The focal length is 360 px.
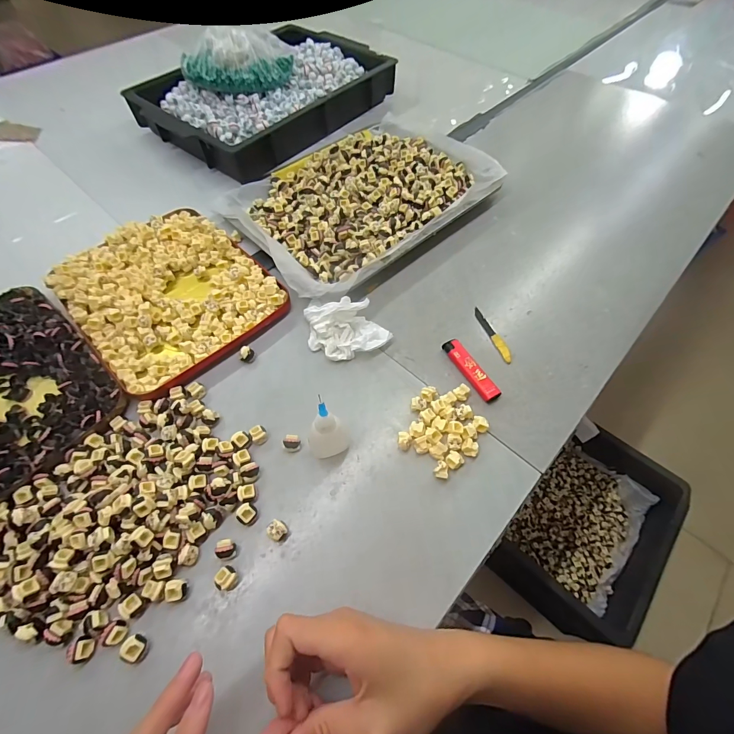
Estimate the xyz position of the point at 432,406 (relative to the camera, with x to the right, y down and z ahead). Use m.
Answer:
(0.065, 0.040, 0.362)

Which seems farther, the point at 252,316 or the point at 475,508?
the point at 252,316

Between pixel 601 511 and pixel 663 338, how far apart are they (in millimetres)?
1171

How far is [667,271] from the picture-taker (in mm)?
472

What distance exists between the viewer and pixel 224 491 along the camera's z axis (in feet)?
1.010

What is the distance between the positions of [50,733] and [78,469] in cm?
17.7

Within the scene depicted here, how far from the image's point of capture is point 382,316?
0.436m

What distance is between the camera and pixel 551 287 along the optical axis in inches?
18.11

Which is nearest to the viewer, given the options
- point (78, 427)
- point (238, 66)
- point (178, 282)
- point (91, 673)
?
point (91, 673)

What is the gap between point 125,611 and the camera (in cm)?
27.1

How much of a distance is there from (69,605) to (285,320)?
31.0 cm

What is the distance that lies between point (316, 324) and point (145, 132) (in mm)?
535

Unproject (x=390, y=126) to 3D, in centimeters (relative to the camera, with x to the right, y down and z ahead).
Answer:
(3.9, -40.6, 61.5)

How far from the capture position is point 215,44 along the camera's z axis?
54.9 centimetres

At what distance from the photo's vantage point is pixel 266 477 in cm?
33.5

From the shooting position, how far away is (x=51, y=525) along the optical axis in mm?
300

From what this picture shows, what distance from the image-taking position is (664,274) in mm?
469

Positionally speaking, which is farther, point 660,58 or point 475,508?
point 660,58

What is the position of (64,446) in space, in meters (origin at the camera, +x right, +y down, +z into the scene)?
(-0.277, 0.073, 0.334)

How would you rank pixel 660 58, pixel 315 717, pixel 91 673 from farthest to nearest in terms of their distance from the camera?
pixel 660 58, pixel 91 673, pixel 315 717

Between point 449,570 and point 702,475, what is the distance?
1979 millimetres

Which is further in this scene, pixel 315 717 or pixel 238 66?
pixel 238 66

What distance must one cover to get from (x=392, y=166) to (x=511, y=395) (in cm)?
38.9
